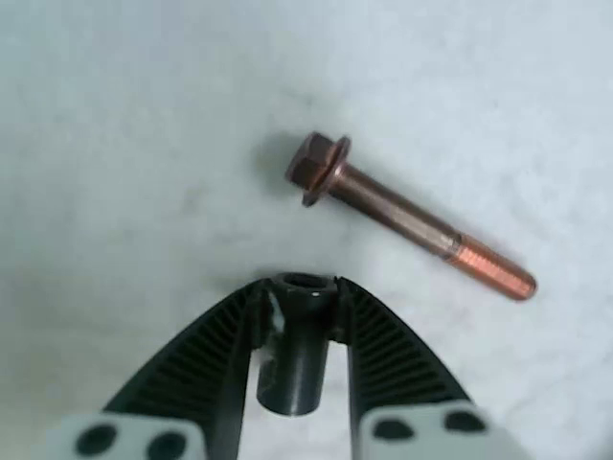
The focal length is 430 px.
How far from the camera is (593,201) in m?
0.127

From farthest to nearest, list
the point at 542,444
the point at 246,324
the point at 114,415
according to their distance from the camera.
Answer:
the point at 542,444 > the point at 246,324 > the point at 114,415

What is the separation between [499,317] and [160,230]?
4.21 inches

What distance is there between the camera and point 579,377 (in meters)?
0.143

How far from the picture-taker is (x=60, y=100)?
0.370 ft

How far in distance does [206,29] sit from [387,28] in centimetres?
4.7

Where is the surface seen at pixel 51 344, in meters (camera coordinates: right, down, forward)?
(-0.080, 0.035, 0.131)

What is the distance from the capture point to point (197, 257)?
126 mm

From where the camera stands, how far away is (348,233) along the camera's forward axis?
127 mm

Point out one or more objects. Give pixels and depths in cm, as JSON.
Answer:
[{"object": "copper-coloured bolt", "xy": [403, 217], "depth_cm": 12.0}, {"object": "black sleeve", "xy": [293, 355], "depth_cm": 12.2}]

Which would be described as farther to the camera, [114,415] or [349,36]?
[349,36]

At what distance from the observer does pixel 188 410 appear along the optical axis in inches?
3.25

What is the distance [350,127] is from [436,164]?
0.088 feet

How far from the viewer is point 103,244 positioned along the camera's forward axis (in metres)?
0.124

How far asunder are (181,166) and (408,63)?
0.068 meters

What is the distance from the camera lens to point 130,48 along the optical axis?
0.363ft

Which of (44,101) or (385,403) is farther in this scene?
(44,101)

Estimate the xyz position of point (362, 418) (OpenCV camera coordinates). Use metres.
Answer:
(0.009, 0.035, 0.080)
